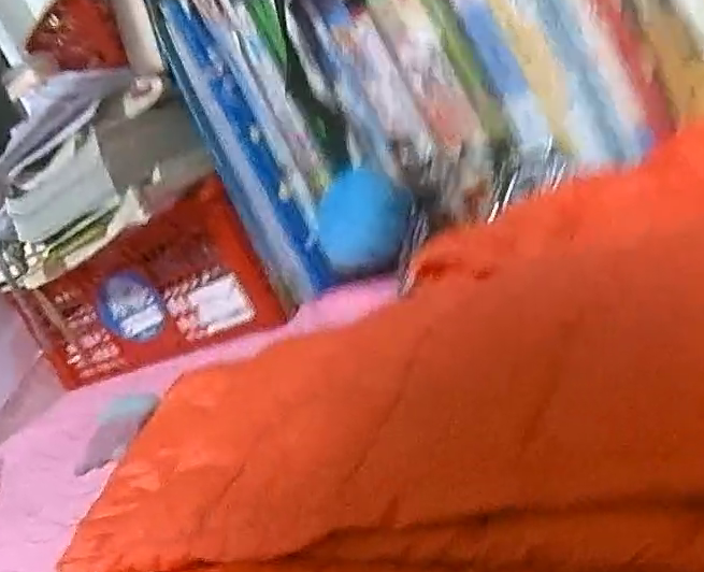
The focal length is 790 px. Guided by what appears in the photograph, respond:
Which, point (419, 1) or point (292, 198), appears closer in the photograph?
point (419, 1)

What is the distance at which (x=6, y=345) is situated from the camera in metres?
0.853

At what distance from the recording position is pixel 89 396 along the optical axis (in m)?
0.798

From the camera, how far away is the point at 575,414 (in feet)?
0.682

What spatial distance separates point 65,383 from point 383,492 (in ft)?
2.436

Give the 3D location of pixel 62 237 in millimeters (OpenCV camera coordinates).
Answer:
(-258, -52, 697)

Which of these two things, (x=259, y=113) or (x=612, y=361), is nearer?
(x=612, y=361)

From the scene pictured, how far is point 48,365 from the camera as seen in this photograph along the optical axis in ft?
2.911

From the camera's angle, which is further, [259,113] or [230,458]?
[259,113]

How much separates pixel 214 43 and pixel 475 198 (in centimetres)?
23.4

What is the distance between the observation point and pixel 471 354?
25.7 centimetres

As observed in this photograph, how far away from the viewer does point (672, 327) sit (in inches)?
8.32

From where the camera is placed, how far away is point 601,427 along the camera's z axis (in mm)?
200

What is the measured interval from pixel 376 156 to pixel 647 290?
396 mm

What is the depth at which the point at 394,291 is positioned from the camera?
1.942 ft

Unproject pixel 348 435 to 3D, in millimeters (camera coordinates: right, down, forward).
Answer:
(-1, 49, 260)

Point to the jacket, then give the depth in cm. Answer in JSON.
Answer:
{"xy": [649, 489], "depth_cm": 18.0}

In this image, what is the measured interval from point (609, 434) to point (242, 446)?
0.501 ft
